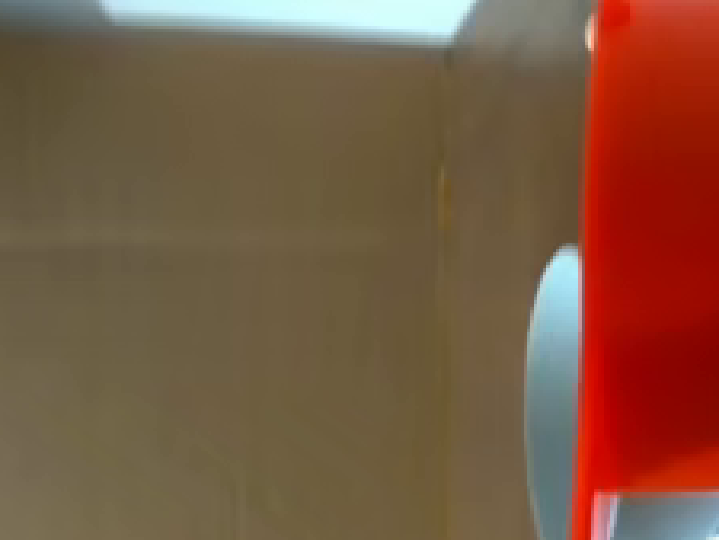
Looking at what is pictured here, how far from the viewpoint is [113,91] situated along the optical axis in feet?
3.748

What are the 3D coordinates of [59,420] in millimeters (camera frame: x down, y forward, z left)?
(156, 1132, 299)

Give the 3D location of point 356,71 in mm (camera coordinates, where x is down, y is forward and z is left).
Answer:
(-213, 1161, -2)

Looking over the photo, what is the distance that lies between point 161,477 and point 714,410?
42.91 inches

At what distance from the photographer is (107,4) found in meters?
1.131

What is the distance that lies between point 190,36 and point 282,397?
15.31 inches

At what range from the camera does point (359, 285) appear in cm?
115.2

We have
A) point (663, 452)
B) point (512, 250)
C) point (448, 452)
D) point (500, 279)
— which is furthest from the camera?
point (448, 452)

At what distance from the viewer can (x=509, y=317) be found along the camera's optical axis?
2.717 ft

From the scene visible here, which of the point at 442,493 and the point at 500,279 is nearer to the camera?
the point at 500,279

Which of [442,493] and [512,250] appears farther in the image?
[442,493]

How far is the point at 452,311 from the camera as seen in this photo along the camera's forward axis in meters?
1.112

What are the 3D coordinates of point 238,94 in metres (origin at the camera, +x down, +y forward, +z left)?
(-0.183, 1.151, 0.120)

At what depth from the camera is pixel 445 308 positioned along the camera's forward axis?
1.137 m

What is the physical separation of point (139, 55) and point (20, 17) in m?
0.115

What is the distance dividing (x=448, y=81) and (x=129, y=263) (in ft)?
1.267

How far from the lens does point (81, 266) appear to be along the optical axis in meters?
1.136

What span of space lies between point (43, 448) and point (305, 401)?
0.868ft

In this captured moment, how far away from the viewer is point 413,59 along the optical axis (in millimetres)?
1165

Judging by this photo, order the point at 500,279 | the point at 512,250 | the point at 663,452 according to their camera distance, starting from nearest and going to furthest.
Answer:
the point at 663,452 < the point at 512,250 < the point at 500,279

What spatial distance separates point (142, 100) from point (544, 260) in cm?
56.8

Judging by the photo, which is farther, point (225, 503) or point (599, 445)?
point (225, 503)

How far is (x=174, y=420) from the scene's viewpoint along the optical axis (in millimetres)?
1138
